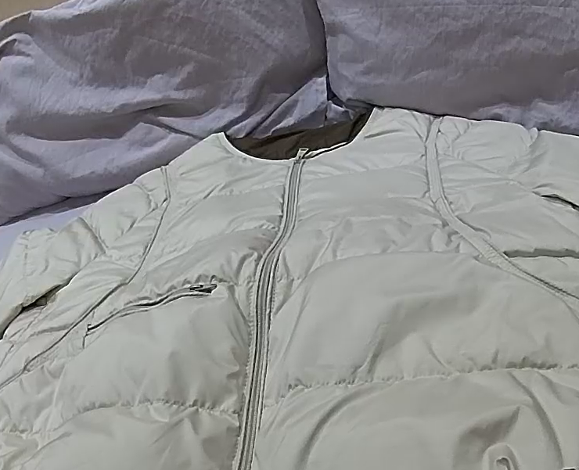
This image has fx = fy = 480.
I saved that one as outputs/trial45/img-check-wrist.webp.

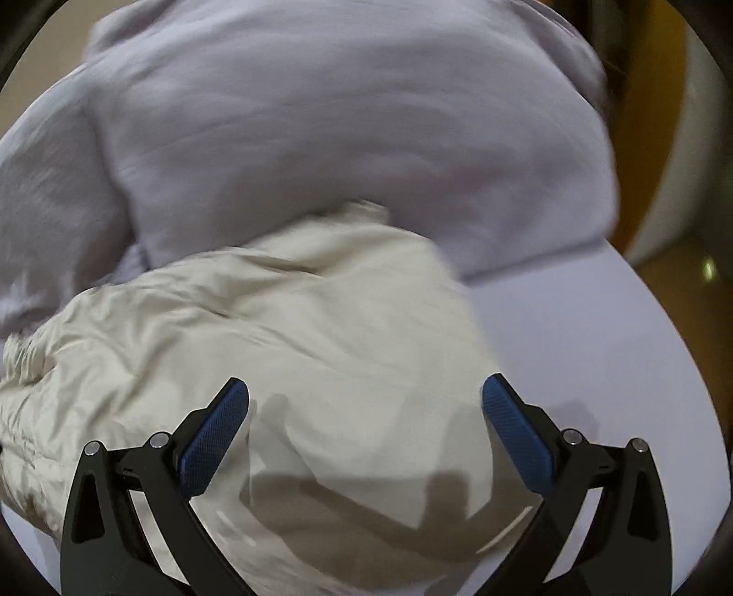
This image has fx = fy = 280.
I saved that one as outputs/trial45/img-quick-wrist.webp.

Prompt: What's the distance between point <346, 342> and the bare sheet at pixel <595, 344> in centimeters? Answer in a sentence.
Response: Between point <346, 342> and the bare sheet at pixel <595, 344>, the distance is 22.5 cm.

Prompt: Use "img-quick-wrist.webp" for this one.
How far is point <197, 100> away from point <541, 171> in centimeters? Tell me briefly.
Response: The distance of point <197, 100> from point <541, 171> is about 28.9 cm.

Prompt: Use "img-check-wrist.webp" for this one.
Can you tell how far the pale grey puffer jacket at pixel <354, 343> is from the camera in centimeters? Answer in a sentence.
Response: From where the picture was taken, the pale grey puffer jacket at pixel <354, 343> is about 26.5 cm away.

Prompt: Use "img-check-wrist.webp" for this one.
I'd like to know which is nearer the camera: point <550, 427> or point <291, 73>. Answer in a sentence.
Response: For point <550, 427> versus point <291, 73>, closer to the camera is point <550, 427>.

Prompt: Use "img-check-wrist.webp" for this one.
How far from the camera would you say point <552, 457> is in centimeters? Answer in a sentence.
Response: Seen from the camera, point <552, 457> lies at a depth of 16.9 cm.

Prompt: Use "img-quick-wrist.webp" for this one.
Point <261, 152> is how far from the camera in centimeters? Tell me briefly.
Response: Point <261, 152> has a depth from the camera of 15.8 cm.

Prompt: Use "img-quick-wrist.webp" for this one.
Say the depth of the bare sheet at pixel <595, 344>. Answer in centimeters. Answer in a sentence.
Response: Along the camera's viewing axis, the bare sheet at pixel <595, 344> is 19.2 cm out.

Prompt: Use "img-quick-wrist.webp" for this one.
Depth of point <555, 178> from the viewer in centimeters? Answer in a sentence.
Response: The distance from the camera to point <555, 178> comes out to 21.8 cm.

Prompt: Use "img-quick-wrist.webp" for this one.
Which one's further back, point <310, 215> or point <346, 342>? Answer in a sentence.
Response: Of point <310, 215> and point <346, 342>, the camera is farther from point <310, 215>.

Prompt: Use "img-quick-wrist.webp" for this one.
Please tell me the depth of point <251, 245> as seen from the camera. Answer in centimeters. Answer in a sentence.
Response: As far as I can tell, point <251, 245> is 20.7 cm from the camera.

